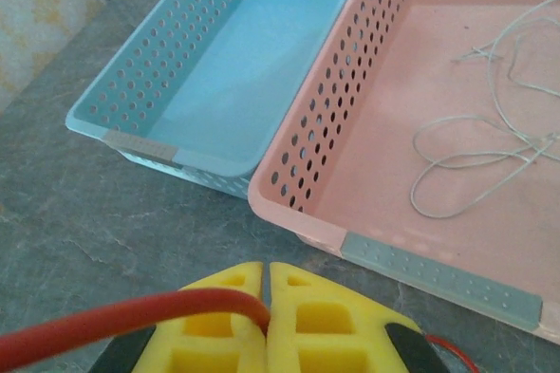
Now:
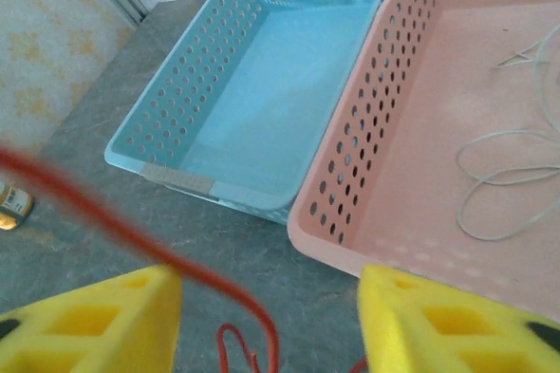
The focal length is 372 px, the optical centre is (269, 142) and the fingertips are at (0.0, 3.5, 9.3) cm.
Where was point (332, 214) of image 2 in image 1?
[293, 187]
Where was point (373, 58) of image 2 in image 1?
[342, 40]
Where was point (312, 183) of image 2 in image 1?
[275, 153]
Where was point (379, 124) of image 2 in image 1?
[343, 106]
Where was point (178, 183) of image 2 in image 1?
[141, 150]
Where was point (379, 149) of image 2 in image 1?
[342, 130]
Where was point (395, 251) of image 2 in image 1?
[350, 225]
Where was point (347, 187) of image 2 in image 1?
[309, 162]
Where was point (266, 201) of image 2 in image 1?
[228, 169]
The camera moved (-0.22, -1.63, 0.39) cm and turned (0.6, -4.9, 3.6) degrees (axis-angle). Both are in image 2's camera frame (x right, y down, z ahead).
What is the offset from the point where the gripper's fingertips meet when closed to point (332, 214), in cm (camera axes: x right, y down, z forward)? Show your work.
Same point in image 1: (293, 187)
Lens distortion: small
Without the rotation = (293, 187) rotated by (-0.6, 4.9, -3.6) degrees = (328, 189)
Disparity in y = 189 − 214 = -25 px
Pixels from centre = 189 − 142 = 47 px
Depth = (focal length × move down − pixels from centre × move ahead) / disparity = (372 × (-1.63) − 47 × 0.39) / (-25) = (-606.36 − 18.33) / (-25) = -624.69 / (-25) = 25.0 cm
Right of the camera = (x − centre x) × depth / focal length = (332 − 269) × 25.0 / 372 = 4.2 cm
Down from the camera = (y − centre y) × depth / focal length = (214 − 142) × 25.0 / 372 = 4.8 cm
From the fingertips = (right, down, depth) − fingertips = (4.2, 4.8, 25.0) − (0.0, 3.5, 9.3) = (4.2, 1.3, 15.7) cm
Between the fingers? no
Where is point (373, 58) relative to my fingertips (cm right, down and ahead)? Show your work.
Same point in image 1: (342, 40)
Lens distortion: small
Without the rotation = (342, 40) rotated by (-0.6, 4.9, -3.6) degrees = (369, 37)
Disparity in y = 37 − 58 = -21 px
Pixels from centre = 37 − 142 = -105 px
Depth = (focal length × move down − pixels from centre × move ahead) / disparity = (372 × (-1.63) − (-105) × 0.39) / (-21) = (-606.36 − (-40.95)) / (-21) = -565.41 / (-21) = 26.9 cm
Right of the camera = (x − centre x) × depth / focal length = (373 − 269) × 26.9 / 372 = 7.5 cm
Down from the camera = (y − centre y) × depth / focal length = (58 − 142) × 26.9 / 372 = -6.1 cm
From the fingertips = (right, down, depth) − fingertips = (7.5, -6.1, 26.9) − (0.0, 3.5, 9.3) = (7.5, -9.6, 17.6) cm
Between the fingers? no
